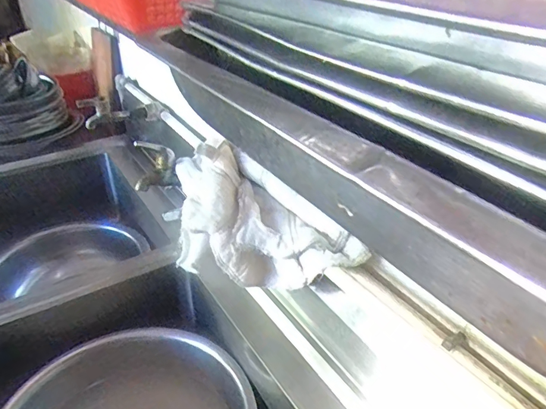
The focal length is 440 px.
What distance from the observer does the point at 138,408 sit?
2.667 feet

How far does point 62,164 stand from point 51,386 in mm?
676

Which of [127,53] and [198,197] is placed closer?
[198,197]

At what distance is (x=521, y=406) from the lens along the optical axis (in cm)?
40.9

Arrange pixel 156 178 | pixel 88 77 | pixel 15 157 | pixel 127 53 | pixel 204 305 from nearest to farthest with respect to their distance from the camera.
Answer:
pixel 156 178 → pixel 204 305 → pixel 15 157 → pixel 127 53 → pixel 88 77

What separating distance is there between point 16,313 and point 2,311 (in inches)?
0.84

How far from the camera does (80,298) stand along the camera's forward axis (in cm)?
76.6

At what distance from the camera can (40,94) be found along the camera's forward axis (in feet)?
4.031

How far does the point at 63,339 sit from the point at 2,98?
75.2cm

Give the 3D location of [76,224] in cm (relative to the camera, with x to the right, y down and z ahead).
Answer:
(-47.8, 4.8, 108.2)

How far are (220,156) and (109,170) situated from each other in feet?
2.674

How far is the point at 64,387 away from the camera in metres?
0.749

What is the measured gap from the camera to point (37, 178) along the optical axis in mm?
1243

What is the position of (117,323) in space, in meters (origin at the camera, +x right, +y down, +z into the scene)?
(-0.292, 0.223, 0.834)

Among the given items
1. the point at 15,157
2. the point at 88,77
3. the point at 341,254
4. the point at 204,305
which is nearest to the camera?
the point at 341,254

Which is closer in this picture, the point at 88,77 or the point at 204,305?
the point at 204,305

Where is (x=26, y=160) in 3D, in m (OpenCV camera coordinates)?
(-0.637, -0.114, 1.149)

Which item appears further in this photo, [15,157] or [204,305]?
[15,157]

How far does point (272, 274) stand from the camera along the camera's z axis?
59.6 cm

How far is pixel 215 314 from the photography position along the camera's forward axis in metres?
0.916

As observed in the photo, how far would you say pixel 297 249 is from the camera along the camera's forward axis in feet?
1.803

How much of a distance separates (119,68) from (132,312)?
86.7 cm

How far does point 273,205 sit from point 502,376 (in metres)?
0.323
